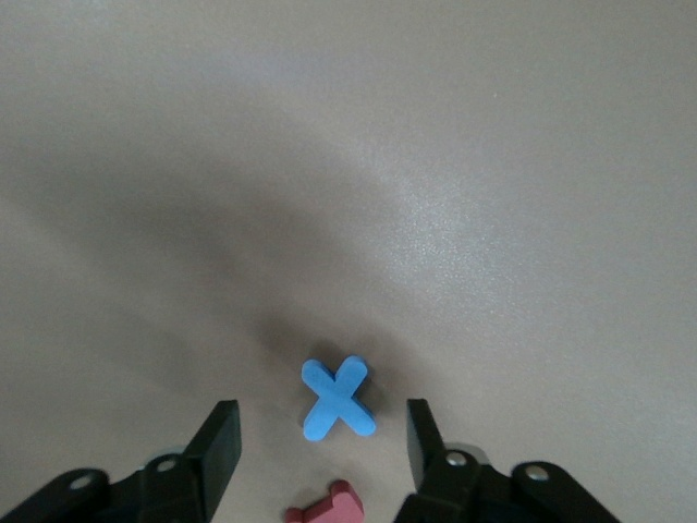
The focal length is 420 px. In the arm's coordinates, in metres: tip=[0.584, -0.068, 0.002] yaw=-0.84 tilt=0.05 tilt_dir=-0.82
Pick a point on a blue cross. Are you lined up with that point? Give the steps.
Blue cross: pixel (339, 399)
Going straight down, the gripper lands at: (323, 416)
Offset right in the picture: about 0.007 m
Offset up in the picture: about 0.007 m
Picture right, in the arm's axes = (cos(yaw), sin(yaw)) = (cos(-0.84), sin(-0.84)) = (0.667, -0.745)
Picture up, in the arm's axes = (-sin(yaw), cos(yaw)) = (0.745, 0.667)
Move = offset right * picture right + offset up * picture up = 0.007 * (0.667, -0.745) + 0.007 * (0.745, 0.667) = (0.010, -0.001) m
Target = tip + move = (0.584, -0.068) + (0.010, -0.001) = (0.594, -0.069) m
Length of the move = sqrt(0.010^2 + (-0.001)^2) = 0.010 m
Lined up (within 0.02 m)? 0.010 < 0.02, so yes
